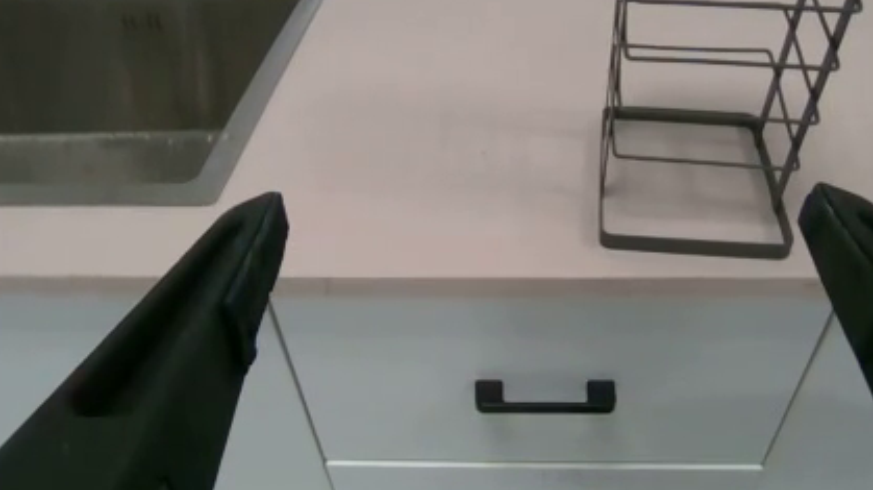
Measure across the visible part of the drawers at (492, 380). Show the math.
Real span ≈ 36.4 cm
Endpoints: (298, 380), (796, 380)
Span in pixels = 796 - 298 = 498 px
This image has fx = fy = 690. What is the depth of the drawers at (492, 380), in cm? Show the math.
Depth = focal length × real span / span in pixels = 690 × 36.4 / 498 = 50.4 cm
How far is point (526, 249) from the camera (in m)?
0.430
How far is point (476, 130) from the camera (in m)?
0.533
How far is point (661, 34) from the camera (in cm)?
65.9
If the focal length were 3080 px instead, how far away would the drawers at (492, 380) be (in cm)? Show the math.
Depth = focal length × real span / span in pixels = 3080 × 36.4 / 498 = 225.1 cm
